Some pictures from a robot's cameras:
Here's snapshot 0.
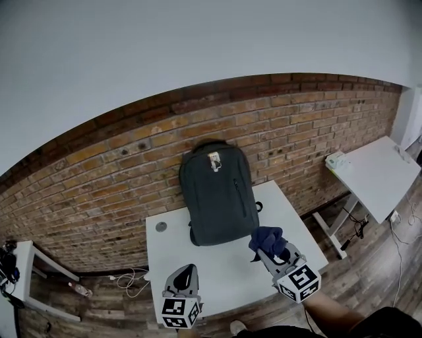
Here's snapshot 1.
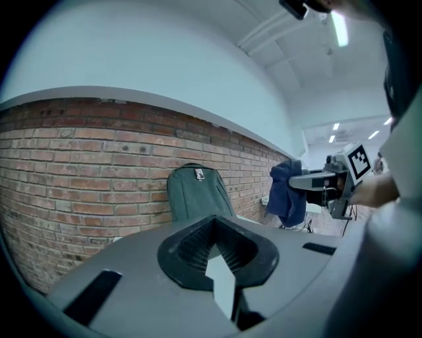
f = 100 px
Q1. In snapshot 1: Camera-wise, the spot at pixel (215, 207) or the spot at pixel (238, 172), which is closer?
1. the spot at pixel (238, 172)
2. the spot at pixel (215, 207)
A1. 2.

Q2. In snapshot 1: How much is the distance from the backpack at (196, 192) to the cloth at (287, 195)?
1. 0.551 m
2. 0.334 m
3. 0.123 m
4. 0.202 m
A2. 2.

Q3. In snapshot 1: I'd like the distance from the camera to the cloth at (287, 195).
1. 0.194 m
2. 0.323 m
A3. 1.

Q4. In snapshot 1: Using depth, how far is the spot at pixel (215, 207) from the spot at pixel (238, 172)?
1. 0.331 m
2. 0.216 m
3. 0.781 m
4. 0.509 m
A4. 4.

